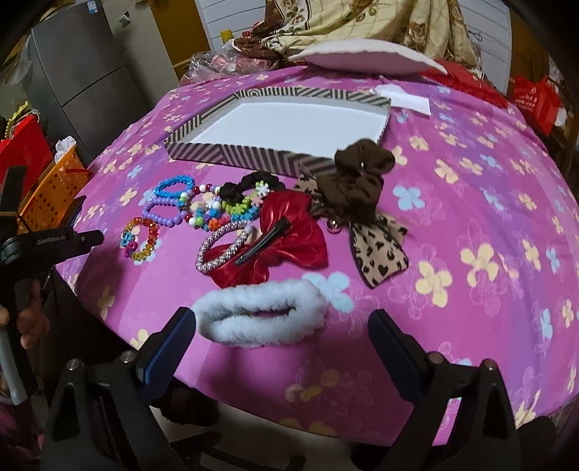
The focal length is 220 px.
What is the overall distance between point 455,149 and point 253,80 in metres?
0.633

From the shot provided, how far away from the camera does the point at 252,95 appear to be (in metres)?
0.390

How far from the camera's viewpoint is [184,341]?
0.093 m

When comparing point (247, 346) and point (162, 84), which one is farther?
point (162, 84)

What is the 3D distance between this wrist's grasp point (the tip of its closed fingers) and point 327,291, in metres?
0.052

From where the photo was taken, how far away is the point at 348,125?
0.974 ft

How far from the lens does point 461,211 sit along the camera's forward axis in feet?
0.579

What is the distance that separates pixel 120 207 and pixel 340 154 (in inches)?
13.70

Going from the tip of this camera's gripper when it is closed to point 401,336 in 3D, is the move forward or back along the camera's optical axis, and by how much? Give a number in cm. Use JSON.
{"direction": "back", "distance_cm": 5.0}

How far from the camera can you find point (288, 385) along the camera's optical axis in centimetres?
13.3

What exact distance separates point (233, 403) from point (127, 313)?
14.5cm

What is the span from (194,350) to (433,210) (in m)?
0.261

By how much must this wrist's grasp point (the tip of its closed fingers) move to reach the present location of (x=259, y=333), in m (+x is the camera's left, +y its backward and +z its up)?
(0.012, 0.013, -0.011)

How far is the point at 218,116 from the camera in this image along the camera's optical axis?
39.9 centimetres

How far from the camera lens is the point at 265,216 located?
19.2 centimetres

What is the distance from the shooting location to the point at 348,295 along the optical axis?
0.162m

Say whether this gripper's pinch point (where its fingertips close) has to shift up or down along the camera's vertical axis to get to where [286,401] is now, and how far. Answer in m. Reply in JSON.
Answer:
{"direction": "down", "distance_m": 0.070}

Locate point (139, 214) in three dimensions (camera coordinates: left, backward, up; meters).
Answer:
(0.204, -0.273, 0.048)

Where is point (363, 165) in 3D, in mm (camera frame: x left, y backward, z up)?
(-59, -141, 58)

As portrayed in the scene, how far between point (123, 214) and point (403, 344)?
0.376 metres

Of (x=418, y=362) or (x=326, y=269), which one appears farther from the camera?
(x=326, y=269)

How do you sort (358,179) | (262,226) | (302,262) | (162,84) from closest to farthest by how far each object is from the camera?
(358,179)
(302,262)
(262,226)
(162,84)

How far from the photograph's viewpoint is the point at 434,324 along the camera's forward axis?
5.21 inches

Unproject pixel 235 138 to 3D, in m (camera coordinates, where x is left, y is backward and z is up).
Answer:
(0.074, -0.329, 0.180)

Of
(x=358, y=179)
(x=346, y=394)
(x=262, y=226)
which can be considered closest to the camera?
(x=346, y=394)

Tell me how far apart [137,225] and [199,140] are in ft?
0.645
